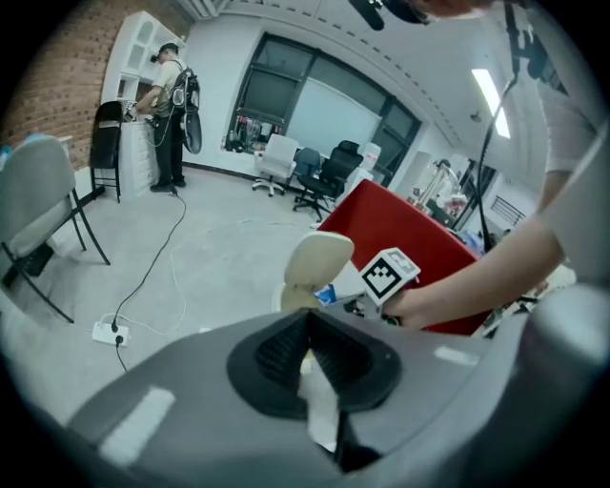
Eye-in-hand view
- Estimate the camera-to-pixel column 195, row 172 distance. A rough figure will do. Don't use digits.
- One hundred eighty-two centimetres
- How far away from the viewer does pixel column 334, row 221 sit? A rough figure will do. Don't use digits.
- Sixty-eight centimetres
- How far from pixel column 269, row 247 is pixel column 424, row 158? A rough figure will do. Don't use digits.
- Three hundred thirty-nine centimetres
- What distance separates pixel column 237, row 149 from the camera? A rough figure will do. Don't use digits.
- Two hundred seven centimetres
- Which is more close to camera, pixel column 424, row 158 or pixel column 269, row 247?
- Pixel column 269, row 247
